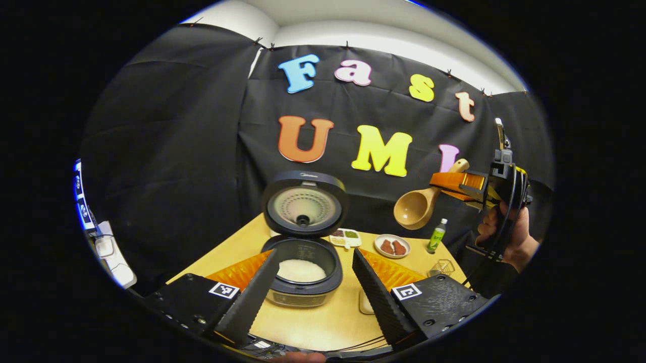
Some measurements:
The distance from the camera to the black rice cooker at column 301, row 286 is 0.281 metres.
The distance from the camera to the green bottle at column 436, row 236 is 0.579 metres.
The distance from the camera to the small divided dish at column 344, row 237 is 0.716 metres.
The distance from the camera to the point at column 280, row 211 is 0.417 metres.
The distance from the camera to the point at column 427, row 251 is 0.606 metres.
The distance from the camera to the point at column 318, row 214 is 0.421 metres.
